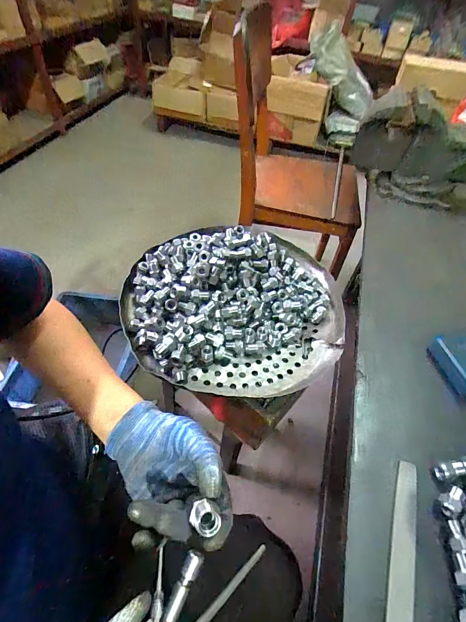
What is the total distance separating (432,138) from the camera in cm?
73.8

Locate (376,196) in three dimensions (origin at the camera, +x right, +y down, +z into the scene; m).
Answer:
(0.374, -0.299, 0.844)

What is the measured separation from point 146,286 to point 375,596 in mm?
498

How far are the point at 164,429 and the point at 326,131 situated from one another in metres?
2.324

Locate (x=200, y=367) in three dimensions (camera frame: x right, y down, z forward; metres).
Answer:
(-0.051, 0.089, 0.507)

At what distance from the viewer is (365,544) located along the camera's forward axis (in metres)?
0.351

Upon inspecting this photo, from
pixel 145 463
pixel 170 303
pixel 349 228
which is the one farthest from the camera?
pixel 349 228

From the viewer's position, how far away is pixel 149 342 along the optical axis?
50.1 cm

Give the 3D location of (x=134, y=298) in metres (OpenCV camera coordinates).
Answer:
(-0.173, -0.022, 0.567)

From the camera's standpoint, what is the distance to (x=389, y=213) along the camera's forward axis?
0.837 m

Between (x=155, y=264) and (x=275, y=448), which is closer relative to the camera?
(x=155, y=264)

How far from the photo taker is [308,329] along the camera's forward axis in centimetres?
58.0

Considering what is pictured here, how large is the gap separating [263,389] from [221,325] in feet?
0.401

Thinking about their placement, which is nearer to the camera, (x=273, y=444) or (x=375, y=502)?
(x=375, y=502)

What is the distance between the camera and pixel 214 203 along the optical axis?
1429mm

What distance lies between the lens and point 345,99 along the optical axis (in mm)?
2152

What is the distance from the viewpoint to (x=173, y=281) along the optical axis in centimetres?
54.1

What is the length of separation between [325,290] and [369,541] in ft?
1.271

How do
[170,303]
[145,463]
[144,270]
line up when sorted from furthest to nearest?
[144,270] > [170,303] > [145,463]

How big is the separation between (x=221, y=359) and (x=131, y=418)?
0.748ft

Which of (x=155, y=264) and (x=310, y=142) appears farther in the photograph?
(x=310, y=142)

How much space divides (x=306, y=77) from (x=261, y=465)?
217.5 cm

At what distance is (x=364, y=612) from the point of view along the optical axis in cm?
31.4
